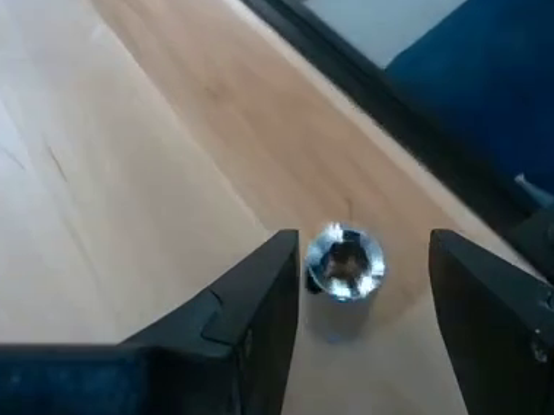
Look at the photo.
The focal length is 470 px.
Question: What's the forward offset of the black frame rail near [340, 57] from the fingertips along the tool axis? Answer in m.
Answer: 0.088 meters.

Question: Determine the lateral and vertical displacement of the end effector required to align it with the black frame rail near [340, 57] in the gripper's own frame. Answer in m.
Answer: 0.006 meters left, then 0.034 meters up.

